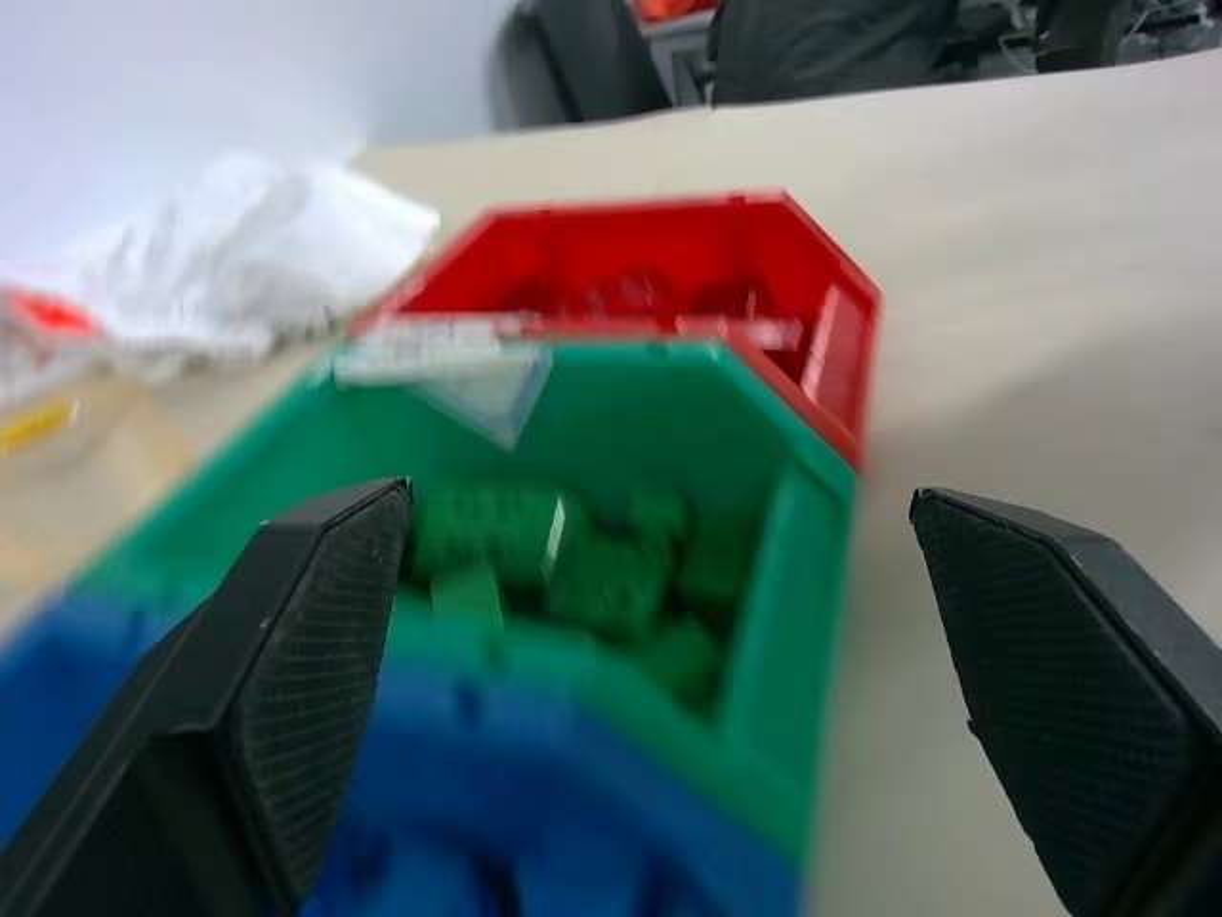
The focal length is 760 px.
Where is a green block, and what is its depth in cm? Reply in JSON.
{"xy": [516, 526], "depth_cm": 24.9}
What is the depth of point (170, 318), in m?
0.48
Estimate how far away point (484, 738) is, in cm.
13.4
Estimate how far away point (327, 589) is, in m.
0.07
